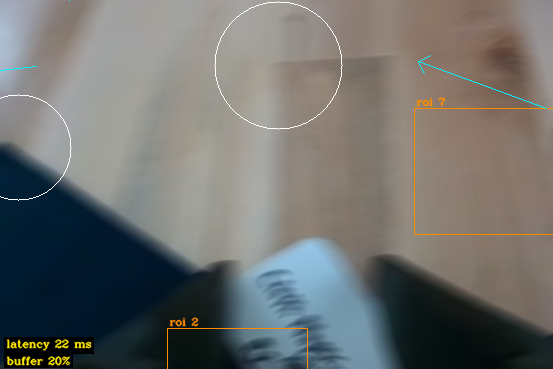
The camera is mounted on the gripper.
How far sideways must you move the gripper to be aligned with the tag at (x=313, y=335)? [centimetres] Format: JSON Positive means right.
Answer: {"right_cm": 0.2}
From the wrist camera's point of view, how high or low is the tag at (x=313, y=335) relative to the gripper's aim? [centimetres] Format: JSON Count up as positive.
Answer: {"up_cm": -1.0}
